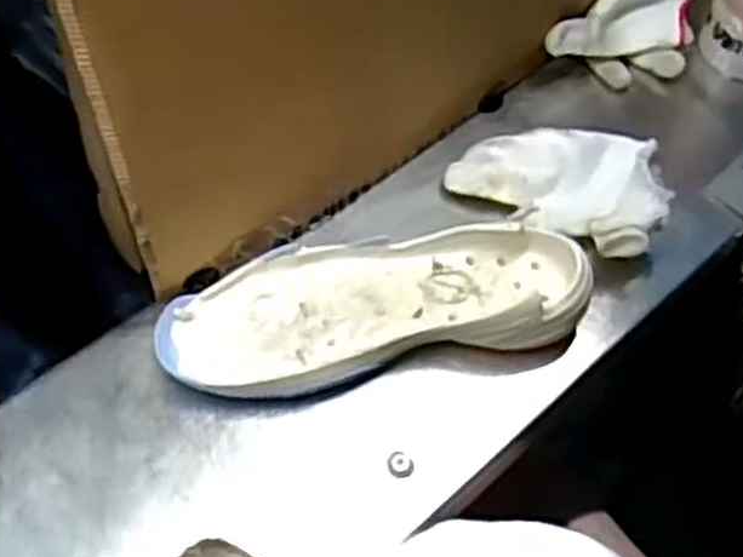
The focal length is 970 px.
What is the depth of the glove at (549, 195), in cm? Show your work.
Endpoints: (447, 167), (648, 251)
Physical size: about 16.5 cm
Size in the image = sqrt((648 - 447)^2 + (251 - 167)^2) = 218 px
Depth = focal length * physical size / size in the image = 970 * 16.5 / 218 = 73.4 cm
